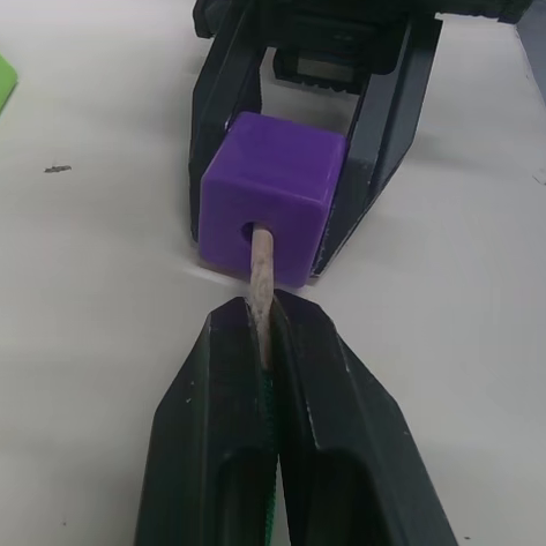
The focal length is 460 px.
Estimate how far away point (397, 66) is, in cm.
11.2
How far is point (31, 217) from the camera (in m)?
0.120
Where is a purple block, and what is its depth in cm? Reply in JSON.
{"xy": [271, 195], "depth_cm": 9.6}
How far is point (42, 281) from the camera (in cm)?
10.9
